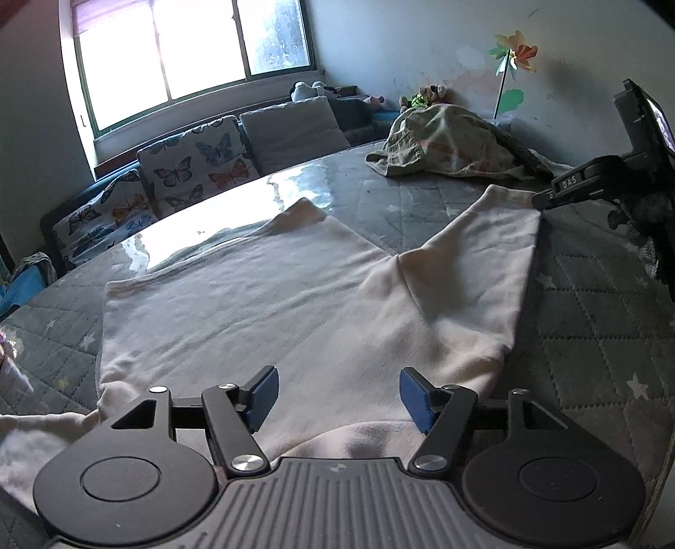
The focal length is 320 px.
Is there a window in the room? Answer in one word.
Yes
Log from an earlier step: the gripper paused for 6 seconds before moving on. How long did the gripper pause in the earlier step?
6 seconds
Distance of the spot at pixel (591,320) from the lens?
0.188 metres
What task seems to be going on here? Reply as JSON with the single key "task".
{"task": "spreading out or folding a pale long-sleeved garment"}
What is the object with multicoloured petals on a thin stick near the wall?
It is a pinwheel shaped like a flower.
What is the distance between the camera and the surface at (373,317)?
0.222 metres
